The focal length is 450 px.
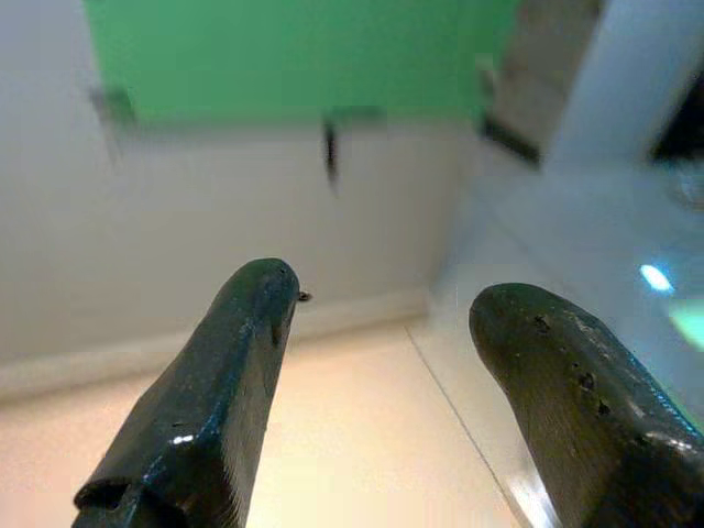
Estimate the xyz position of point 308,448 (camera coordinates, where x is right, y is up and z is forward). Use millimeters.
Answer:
(-76, -347, 807)

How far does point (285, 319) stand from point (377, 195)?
2.480 ft

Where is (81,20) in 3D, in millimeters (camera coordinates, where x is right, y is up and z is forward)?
(-320, 285, 522)

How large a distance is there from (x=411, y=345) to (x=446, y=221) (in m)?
0.287

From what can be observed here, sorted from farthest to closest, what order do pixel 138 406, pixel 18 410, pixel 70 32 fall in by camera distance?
pixel 18 410
pixel 70 32
pixel 138 406

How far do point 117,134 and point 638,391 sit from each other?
27.23 inches

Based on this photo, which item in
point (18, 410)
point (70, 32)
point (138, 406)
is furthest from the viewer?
point (18, 410)

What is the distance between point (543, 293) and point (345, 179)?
2.370 feet

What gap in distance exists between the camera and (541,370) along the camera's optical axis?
0.074 m

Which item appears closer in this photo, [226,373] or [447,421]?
[226,373]

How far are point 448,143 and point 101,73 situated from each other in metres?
0.561

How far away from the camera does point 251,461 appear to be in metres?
0.069

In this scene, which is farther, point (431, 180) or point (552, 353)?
point (431, 180)

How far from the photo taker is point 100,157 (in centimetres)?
62.7

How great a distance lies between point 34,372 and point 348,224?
0.661 metres

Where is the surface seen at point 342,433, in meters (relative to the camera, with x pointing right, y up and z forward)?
(-0.014, -0.330, 0.831)

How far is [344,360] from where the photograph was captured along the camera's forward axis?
3.112ft

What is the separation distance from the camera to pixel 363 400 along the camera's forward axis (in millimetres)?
881

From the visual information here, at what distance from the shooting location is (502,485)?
0.781m

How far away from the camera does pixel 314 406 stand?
0.865m

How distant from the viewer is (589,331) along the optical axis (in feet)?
0.237

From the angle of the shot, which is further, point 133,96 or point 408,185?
point 408,185

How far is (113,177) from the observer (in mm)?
652
